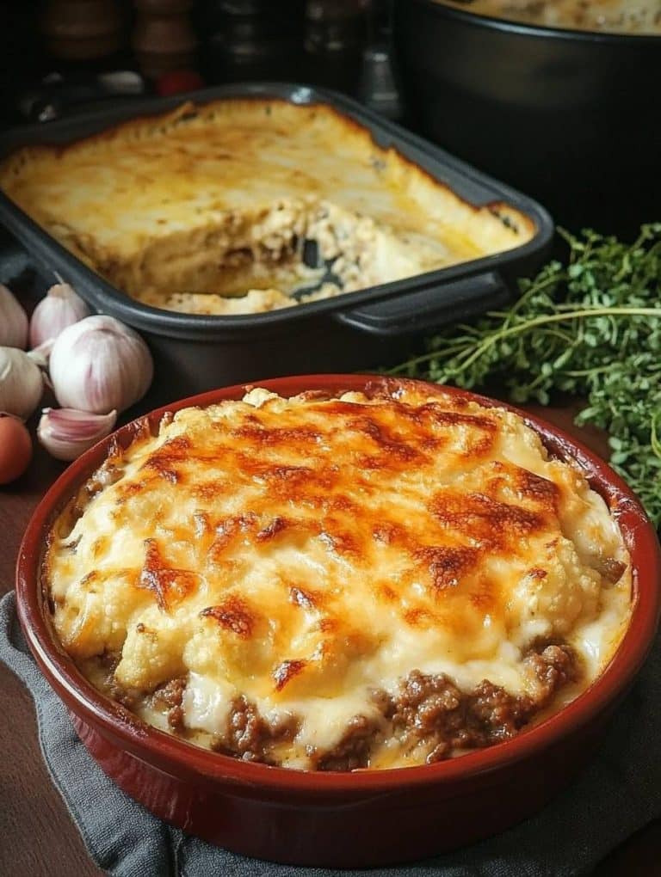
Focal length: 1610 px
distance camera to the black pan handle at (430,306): 85.0 cm.
